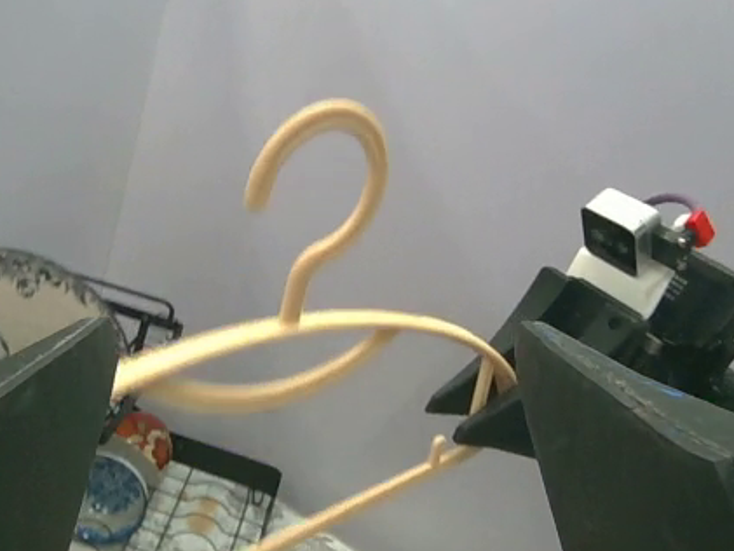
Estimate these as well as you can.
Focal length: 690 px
Point [508, 405] nearer to the lens than point [281, 25]? (Y/N)

Y.

Depth to point [464, 511], please. No need to be exact.

Approximately 971 mm.

Say how far point [464, 511] is from point [417, 299]. No need to be exact.

approx 312 mm

What's the distance to point [731, 251] from the camera position? No need to be exact.

I'd say 752 mm.

Checking: how far is point [417, 299] from my camera right now? No need to be exact.

Depth: 909 mm.

I want to know how far point [693, 490] is from point [731, 251]. No need to be exact.

Estimated: 757 mm.

What's the range from the camera to point [79, 56]? No need to be exact.

Its depth is about 864 mm.

